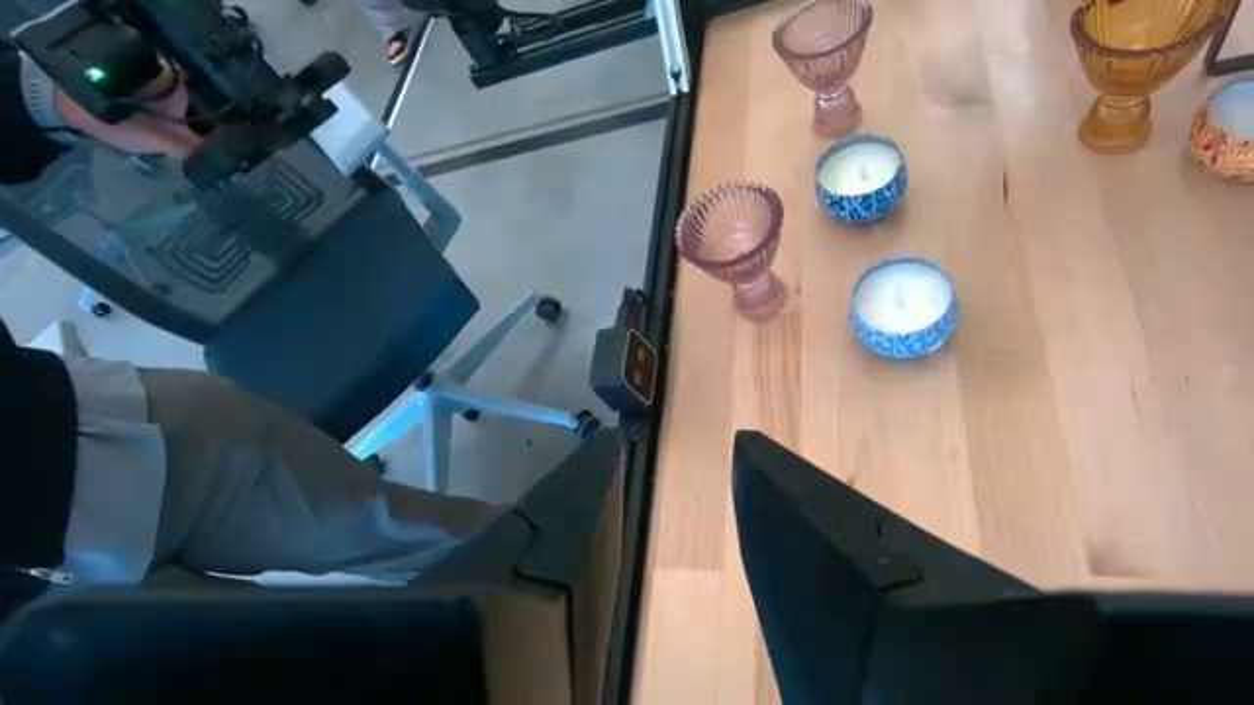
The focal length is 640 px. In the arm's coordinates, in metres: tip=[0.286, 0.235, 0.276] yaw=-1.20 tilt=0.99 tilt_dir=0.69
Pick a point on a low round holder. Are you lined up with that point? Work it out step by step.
Low round holder: pixel (1221, 134)
Spot straight below the gripper: (880, 653)
Error right in the image ≈ 0.241 m
Error up in the image ≈ 0.257 m
Image right, in the arm's axes = (cos(yaw), sin(yaw)) = (cos(-1.20), sin(-1.20)) = (0.362, -0.932)
Image up, in the arm's axes = (-sin(yaw), cos(yaw)) = (0.932, 0.362)
Move = error right × image right + error up × image up = 0.241 × (0.362, -0.932) + 0.257 × (0.932, 0.362) = (0.327, -0.132) m
New position = tip + move = (0.286, 0.235) + (0.327, -0.132) = (0.613, 0.103) m
Distance to move = √(0.327² + (-0.132)²) = 0.353 m
Lined up (within 0.02 m)? 0.353 ≥ 0.02, so no
